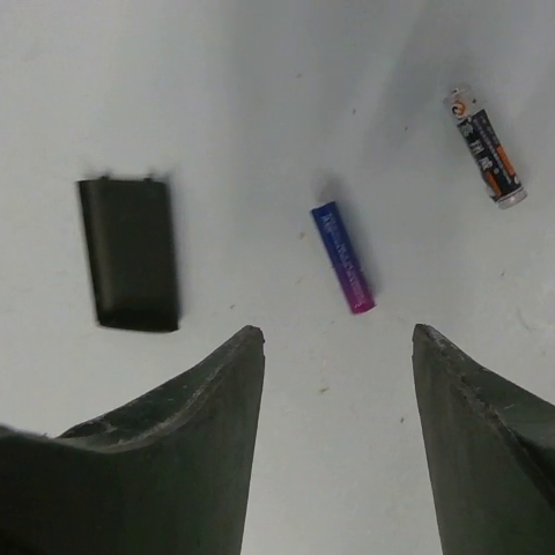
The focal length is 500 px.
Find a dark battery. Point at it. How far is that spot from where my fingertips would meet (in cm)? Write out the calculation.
Where the fingertips would meet: pixel (337, 336), depth ≈ 14.9 cm
Dark battery: pixel (503, 185), depth ≈ 16.5 cm
Forward = object depth − fingertip depth = 16.5 − 14.9 = 1.6 cm
Right of the fingertips ≈ 5.5 cm
Down from the fingertips ≈ -4.8 cm
Distance = √(forward² + right² + down²) = √(1.6² + 5.5² + (-4.8)²) = 7.5 cm
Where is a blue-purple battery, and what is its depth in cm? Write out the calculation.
Location: (326, 214)
Edges: (322, 204), (365, 311)
Size in pixels = √((365 − 322)² + (311 − 204)²) = 115 px
Real size ≈ 4.3 cm
Distance from the camera = focal length × real size ÷ size in pixels = 500 × 4.3 ÷ 115 = 18.7 cm
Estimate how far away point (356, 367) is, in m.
0.203
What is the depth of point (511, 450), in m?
0.063
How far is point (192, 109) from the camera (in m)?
0.186
